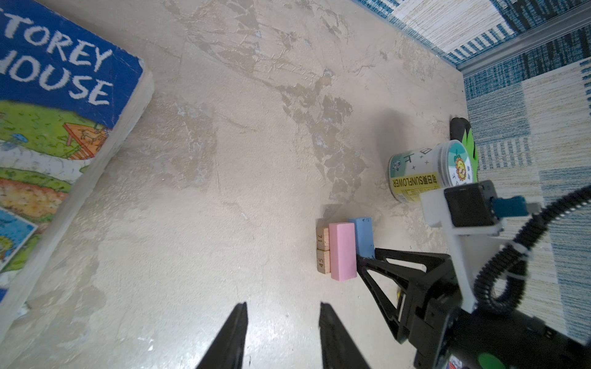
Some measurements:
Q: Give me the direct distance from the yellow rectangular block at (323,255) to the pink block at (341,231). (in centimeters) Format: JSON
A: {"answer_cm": 3.6}
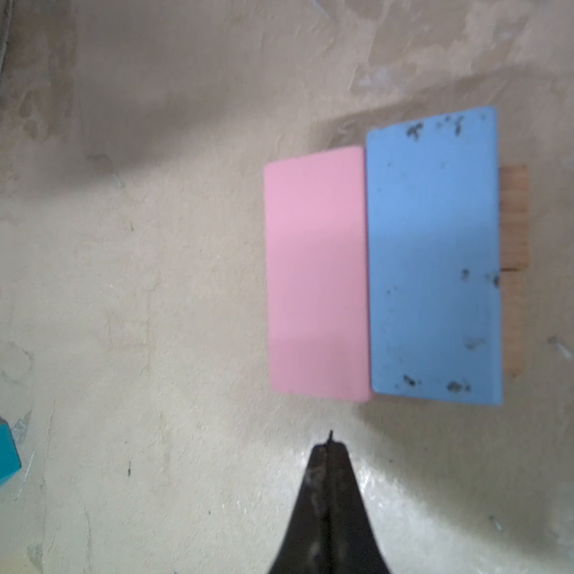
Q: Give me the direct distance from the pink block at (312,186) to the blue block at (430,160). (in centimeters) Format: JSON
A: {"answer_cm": 3.0}
